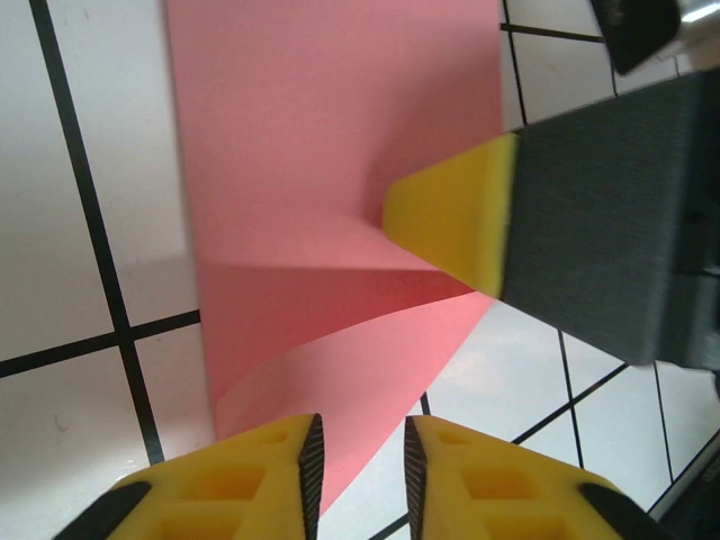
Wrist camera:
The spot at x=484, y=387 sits 204 mm from the camera.
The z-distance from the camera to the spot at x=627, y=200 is 86 mm.
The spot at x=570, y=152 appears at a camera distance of 89 mm.
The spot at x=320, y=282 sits 155 mm from the camera.
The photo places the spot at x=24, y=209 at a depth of 112 mm.
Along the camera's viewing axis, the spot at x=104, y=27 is 123 mm out.
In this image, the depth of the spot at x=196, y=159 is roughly 136 mm.
